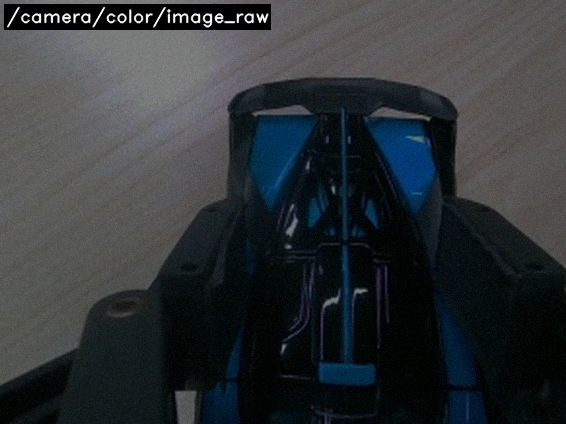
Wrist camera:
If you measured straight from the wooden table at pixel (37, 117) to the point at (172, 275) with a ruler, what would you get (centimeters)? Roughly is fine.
I'd say 14 centimeters.
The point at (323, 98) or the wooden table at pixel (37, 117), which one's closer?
It looks like the point at (323, 98) is nearer.
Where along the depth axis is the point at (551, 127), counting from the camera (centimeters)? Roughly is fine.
I'd estimate 16 centimeters.
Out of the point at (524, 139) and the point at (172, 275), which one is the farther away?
The point at (524, 139), by depth.
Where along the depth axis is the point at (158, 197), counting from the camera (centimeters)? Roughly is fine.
Close to 15 centimeters.
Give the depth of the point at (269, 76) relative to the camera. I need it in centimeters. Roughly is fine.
Somewhere near 18 centimeters.
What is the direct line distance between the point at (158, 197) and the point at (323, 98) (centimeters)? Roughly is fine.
It's about 7 centimeters.
